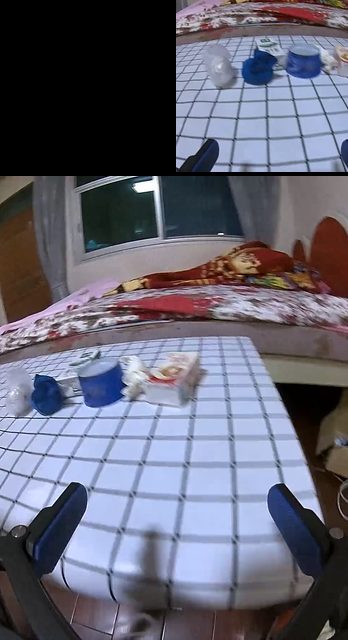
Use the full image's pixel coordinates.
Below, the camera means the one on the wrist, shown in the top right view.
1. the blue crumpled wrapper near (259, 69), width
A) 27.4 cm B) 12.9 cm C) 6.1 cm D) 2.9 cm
C
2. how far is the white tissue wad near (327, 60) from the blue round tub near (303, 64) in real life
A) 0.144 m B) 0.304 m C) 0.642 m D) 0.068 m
D
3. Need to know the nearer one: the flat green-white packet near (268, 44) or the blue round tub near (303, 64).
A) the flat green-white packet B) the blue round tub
B
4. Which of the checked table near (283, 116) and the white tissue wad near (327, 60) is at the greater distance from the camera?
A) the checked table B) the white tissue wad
B
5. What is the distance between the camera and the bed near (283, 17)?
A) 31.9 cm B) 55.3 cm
B
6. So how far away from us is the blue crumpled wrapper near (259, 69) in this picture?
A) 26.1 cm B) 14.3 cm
A
